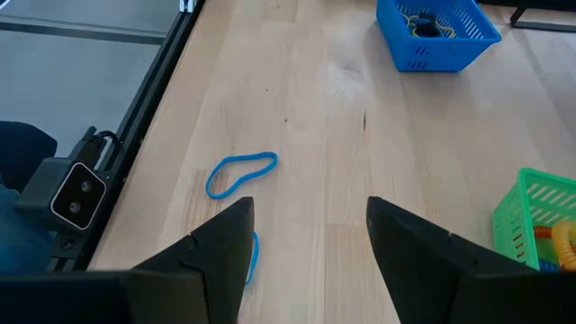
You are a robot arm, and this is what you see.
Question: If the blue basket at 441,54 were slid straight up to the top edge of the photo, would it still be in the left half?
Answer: no

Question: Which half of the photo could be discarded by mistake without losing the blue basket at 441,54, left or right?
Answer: left

